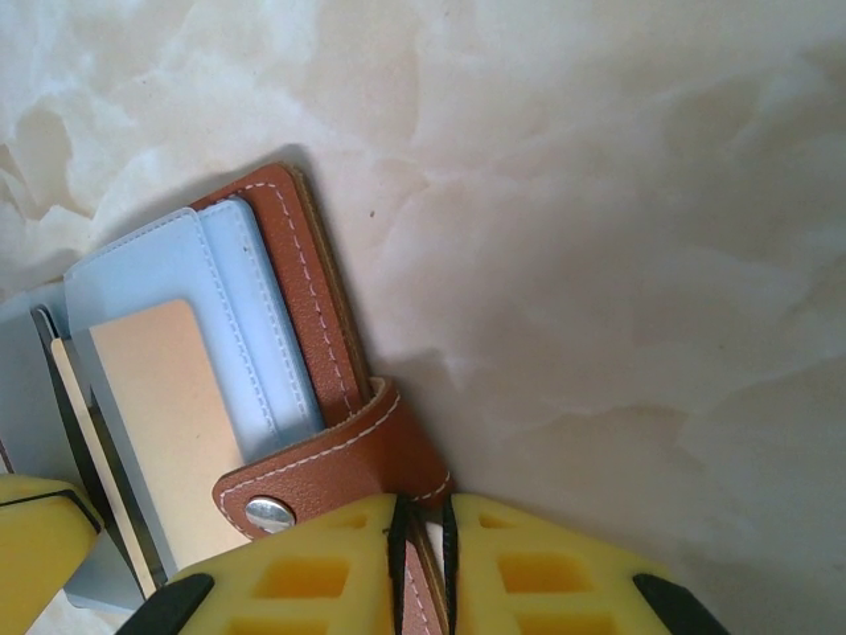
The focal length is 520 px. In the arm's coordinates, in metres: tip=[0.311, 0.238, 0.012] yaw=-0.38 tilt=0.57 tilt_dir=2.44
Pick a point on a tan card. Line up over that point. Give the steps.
Tan card: pixel (156, 417)
Where the gripper would land: (426, 519)
Gap right in the picture ~ -0.065 m
Gap up in the picture ~ 0.009 m
Picture right, in the arm's axes = (cos(yaw), sin(yaw)) = (cos(-0.38), sin(-0.38)) = (0.929, -0.371)
Picture up, in the arm's axes = (-sin(yaw), cos(yaw)) = (0.371, 0.929)
Move = gap right * picture right + gap up * picture up = -0.065 * (0.929, -0.371) + 0.009 * (0.371, 0.929) = (-0.057, 0.032) m
Target = tip + move = (0.311, 0.238) + (-0.057, 0.032) = (0.254, 0.270) m
Length of the move = sqrt((-0.057)**2 + 0.032**2) = 0.065 m
Lined up to begin with (within 0.02 m)? 0.065 >= 0.02, so no
